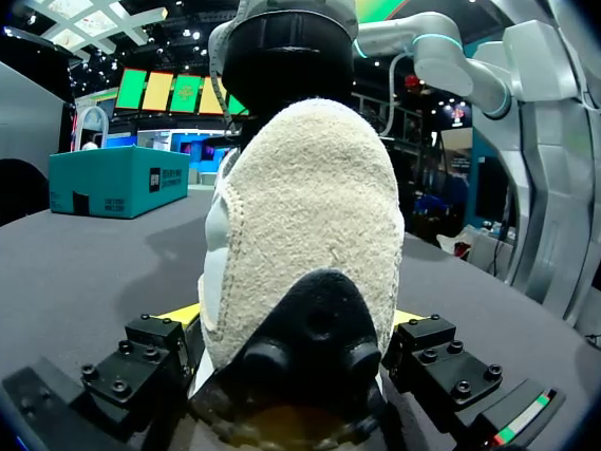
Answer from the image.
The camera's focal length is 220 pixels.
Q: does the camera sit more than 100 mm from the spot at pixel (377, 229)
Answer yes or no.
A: no
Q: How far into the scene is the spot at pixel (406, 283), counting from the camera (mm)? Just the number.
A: 231
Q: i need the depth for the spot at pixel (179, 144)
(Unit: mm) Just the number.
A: 4398
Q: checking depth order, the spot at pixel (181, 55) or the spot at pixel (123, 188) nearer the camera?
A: spot at pixel (123, 188)
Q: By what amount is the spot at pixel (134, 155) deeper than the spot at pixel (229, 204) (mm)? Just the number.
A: 257
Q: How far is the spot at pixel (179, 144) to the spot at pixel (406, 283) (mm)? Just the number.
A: 5459
